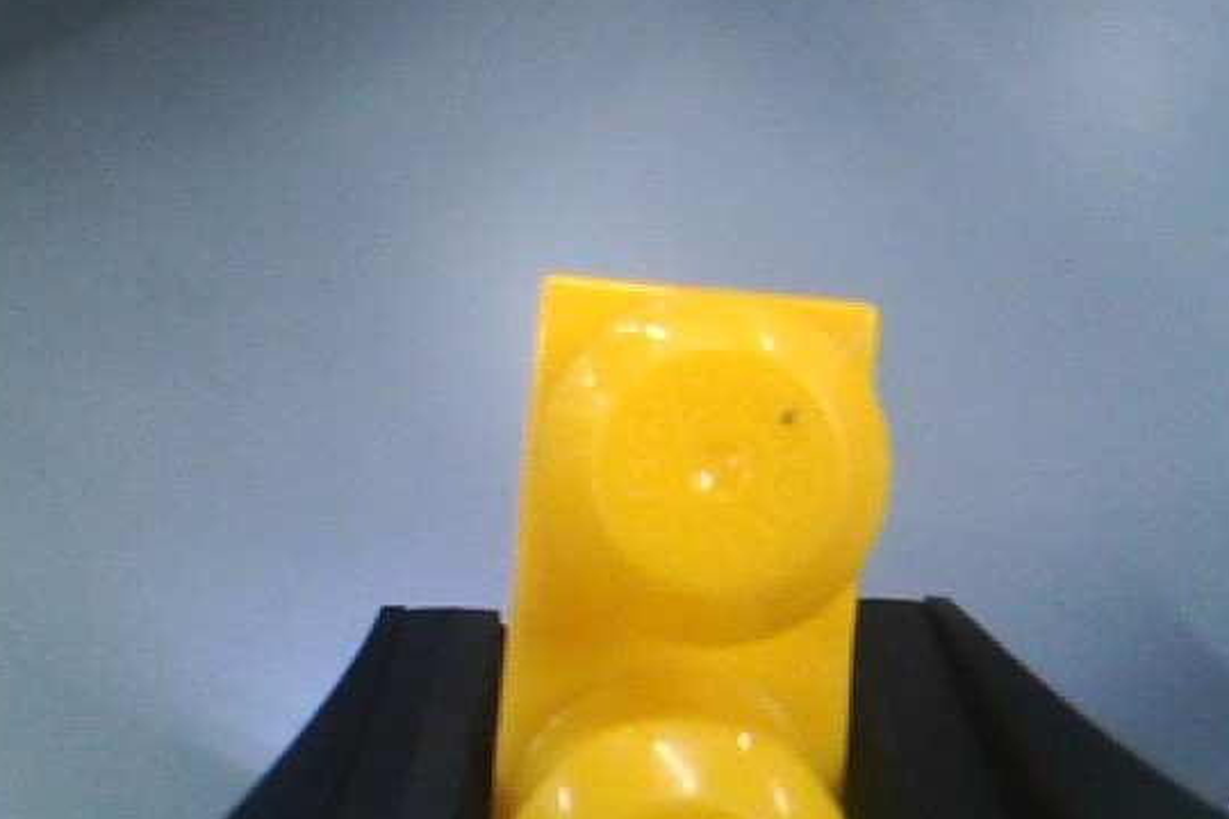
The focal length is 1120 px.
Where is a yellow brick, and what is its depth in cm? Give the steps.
Position in the image: (699, 538)
Edges: (512, 620), (851, 640)
Span in pixels = √((851 − 512)² + (640 − 620)²) = 340 px
Actual span ≈ 3.1 cm
Distance = focal length × actual span ÷ span in pixels = 1120 × 3.1 ÷ 340 = 10.2 cm
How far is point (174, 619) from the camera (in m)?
1.049
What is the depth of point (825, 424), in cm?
9.8
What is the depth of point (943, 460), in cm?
116.5
